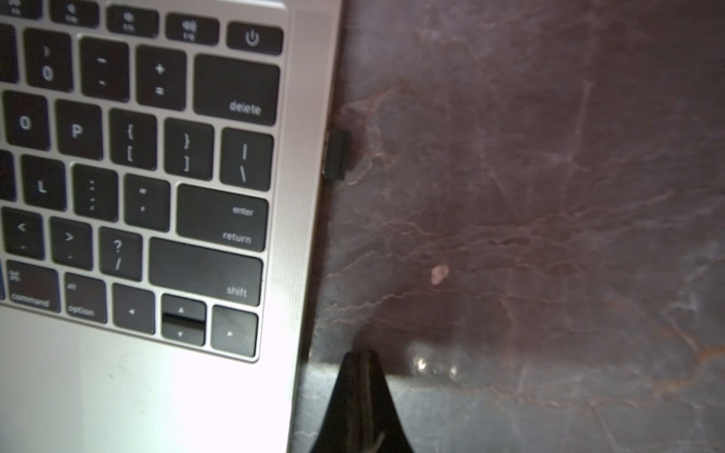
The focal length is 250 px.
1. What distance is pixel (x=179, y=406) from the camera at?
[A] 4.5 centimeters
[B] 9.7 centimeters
B
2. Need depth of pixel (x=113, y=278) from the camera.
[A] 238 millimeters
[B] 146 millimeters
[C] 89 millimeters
C
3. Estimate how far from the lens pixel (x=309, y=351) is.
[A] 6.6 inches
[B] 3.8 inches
B
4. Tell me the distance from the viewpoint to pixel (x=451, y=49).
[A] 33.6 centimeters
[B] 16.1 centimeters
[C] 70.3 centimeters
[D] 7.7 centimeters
D
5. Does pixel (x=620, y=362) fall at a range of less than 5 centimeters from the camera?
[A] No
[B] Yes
A
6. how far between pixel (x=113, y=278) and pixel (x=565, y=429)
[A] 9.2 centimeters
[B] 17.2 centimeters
B
